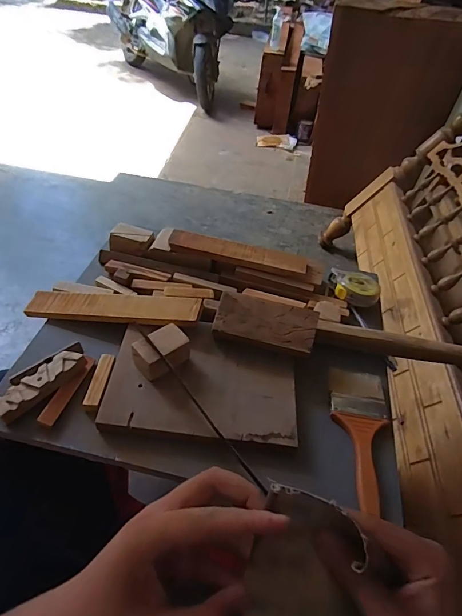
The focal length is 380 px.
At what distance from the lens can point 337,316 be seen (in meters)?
0.519

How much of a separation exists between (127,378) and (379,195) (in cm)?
115.7

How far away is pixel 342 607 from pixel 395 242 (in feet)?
3.380

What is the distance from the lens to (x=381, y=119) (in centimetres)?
142.5

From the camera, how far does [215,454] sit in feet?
1.270

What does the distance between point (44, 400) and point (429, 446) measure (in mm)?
665

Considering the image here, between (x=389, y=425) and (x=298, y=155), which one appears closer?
(x=389, y=425)

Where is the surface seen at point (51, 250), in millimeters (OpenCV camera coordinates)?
(-644, -208, 1353)

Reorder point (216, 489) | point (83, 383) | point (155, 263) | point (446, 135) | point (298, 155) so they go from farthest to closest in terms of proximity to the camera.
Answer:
point (298, 155) > point (446, 135) > point (155, 263) > point (83, 383) > point (216, 489)

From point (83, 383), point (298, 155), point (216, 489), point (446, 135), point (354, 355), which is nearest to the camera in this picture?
point (216, 489)

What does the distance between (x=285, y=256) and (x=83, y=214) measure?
1.200 meters

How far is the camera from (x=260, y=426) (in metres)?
0.415

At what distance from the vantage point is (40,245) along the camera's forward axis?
136.1 cm

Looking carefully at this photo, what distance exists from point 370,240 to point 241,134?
5.682ft

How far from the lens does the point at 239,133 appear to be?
2.585 metres

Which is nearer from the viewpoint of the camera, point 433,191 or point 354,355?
point 354,355

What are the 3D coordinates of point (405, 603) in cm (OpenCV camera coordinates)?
(10.6, 18.0, 23.0)

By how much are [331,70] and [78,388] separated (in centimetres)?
148.1

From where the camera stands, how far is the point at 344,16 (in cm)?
126.0

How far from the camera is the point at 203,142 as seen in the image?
2453 mm

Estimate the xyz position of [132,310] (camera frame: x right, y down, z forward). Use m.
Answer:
(-0.130, 0.003, 0.497)

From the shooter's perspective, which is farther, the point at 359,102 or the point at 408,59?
the point at 359,102

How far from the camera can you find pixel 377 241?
1.176 metres
